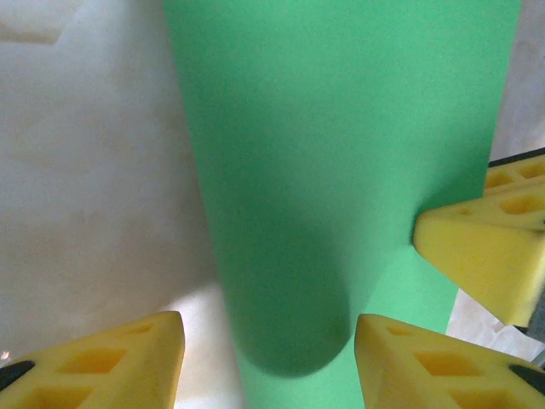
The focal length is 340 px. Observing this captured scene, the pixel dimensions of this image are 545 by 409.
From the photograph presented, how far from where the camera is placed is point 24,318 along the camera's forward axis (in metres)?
0.081

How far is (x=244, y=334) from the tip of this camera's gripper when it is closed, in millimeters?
14

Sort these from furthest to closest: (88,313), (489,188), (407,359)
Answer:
(489,188)
(88,313)
(407,359)

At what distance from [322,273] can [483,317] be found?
16.8 centimetres

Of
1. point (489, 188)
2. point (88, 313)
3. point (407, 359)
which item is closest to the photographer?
point (407, 359)

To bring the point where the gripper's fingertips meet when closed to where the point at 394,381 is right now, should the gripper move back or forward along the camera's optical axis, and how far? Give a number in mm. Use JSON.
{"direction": "back", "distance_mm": 26}

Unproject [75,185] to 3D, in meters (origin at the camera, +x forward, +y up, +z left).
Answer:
(0.080, 0.005, 0.046)

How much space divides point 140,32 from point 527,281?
0.117 meters

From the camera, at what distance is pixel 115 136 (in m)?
0.082

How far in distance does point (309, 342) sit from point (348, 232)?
3.7cm

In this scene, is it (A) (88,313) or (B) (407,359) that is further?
(A) (88,313)

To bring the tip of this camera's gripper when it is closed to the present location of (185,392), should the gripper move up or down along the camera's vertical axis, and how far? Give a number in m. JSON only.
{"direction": "down", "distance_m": 0.027}

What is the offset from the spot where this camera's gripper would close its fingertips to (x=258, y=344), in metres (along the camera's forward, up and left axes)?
(0.010, -0.008, 0.003)

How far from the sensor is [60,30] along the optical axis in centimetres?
7.1

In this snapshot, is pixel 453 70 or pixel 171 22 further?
pixel 453 70

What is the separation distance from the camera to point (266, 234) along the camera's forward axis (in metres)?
0.089

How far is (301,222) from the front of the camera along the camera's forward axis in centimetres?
9.1

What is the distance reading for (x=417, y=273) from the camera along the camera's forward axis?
12.2 cm

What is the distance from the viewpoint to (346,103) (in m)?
0.087

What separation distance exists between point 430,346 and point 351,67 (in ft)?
0.223

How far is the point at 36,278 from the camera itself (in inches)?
3.17

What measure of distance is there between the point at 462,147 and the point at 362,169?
4.0cm

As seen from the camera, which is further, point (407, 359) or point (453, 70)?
point (453, 70)

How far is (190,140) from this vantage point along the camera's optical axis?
0.090 metres

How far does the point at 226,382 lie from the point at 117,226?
0.069 m

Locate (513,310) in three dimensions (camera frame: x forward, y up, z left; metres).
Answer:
(0.093, -0.029, -0.069)

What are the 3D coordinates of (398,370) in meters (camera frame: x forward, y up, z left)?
(0.066, -0.033, -0.026)
